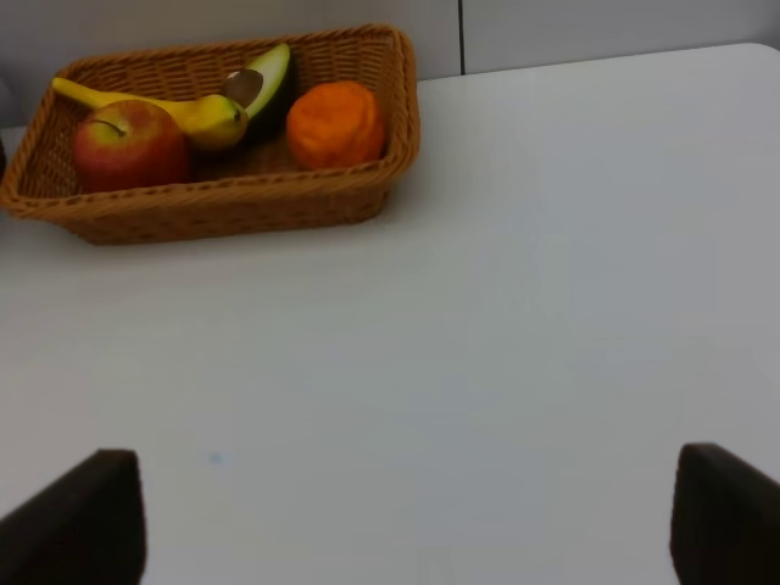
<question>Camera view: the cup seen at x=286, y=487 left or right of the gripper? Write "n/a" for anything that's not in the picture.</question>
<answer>n/a</answer>
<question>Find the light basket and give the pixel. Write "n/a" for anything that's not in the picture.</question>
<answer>x=221, y=211</answer>
